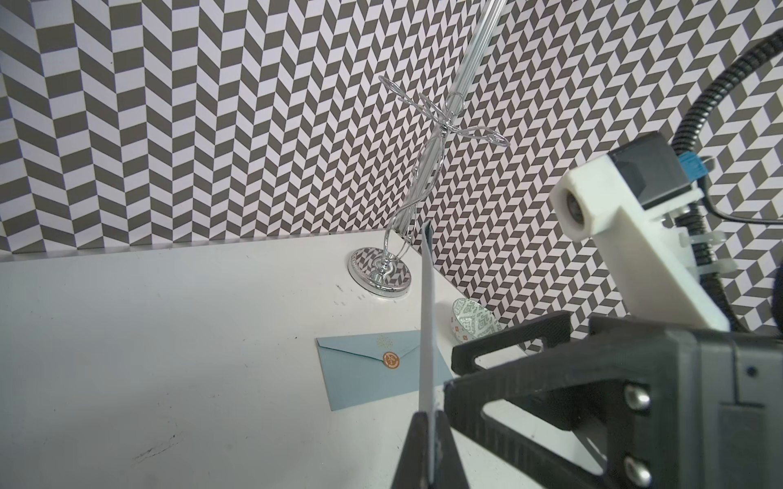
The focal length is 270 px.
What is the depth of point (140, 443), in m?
0.257
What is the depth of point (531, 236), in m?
0.672
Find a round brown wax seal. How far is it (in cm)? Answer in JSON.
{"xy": [390, 357], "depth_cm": 45.9}
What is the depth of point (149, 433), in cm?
26.4
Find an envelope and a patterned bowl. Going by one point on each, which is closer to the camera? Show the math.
Envelope: at (363, 379), depth ~ 40.7 cm
Patterned bowl: at (474, 323), depth ~ 56.4 cm
Compare the depths: 40.7 < 56.4
Closer to the camera: envelope
